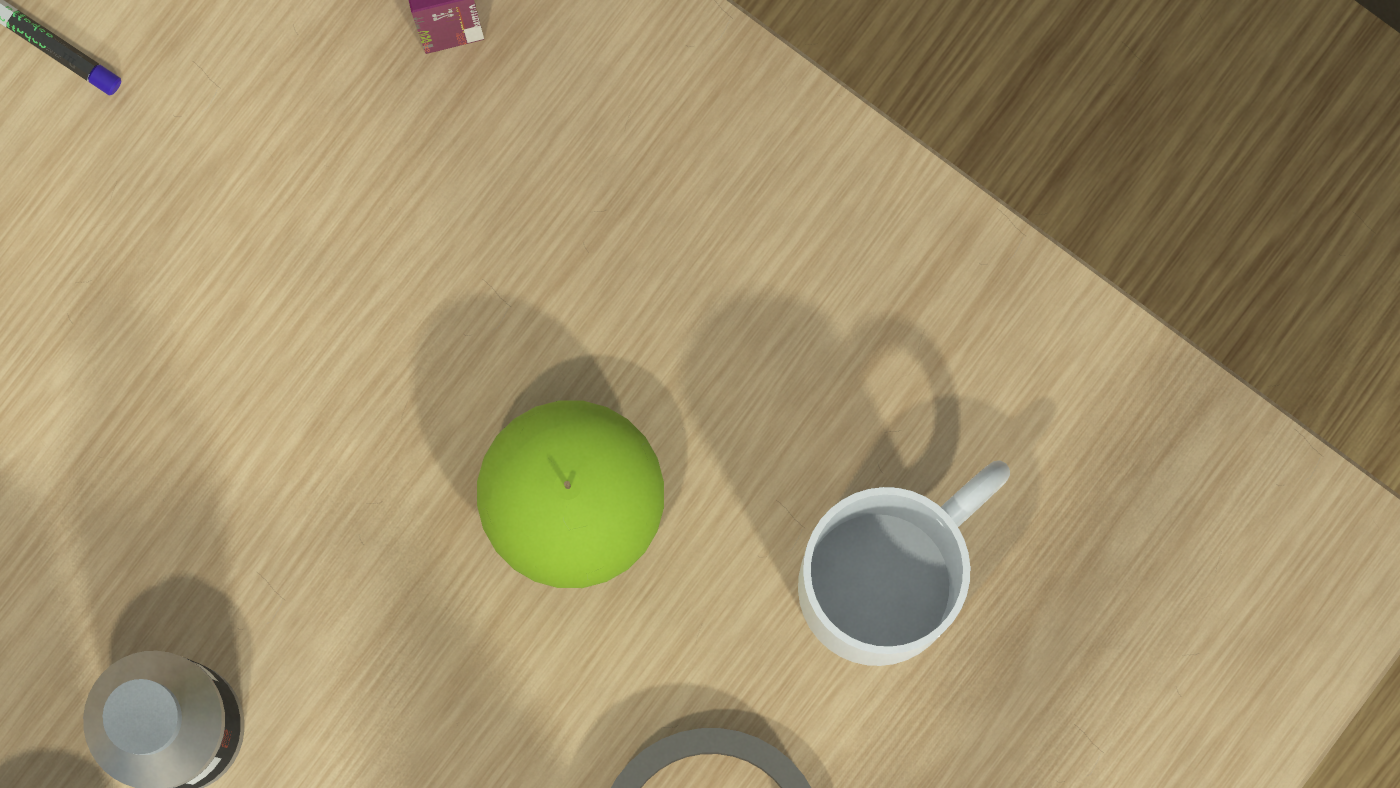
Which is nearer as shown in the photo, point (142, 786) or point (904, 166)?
point (142, 786)

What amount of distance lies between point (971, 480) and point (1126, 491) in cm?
10.8

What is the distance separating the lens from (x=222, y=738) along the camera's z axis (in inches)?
64.65

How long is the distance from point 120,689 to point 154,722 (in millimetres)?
19

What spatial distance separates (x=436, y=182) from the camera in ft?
5.710

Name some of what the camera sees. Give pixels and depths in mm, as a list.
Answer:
- bottle (163, 722): 1596 mm

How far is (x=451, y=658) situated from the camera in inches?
67.56

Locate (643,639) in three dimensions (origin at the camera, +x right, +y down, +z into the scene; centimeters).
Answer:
(-2.4, 10.5, 171.7)

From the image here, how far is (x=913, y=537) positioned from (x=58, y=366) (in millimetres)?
377

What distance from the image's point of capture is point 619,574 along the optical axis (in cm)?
168.8

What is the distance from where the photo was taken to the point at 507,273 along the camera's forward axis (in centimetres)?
173.6

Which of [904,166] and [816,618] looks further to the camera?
[904,166]

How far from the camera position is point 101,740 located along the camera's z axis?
63.77 inches

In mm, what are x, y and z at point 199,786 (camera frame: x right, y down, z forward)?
(-212, 166, 1690)

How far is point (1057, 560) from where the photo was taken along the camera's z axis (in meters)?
1.721

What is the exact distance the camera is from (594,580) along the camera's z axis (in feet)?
5.494

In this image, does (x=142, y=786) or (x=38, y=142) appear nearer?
(x=142, y=786)

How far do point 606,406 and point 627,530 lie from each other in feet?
0.282
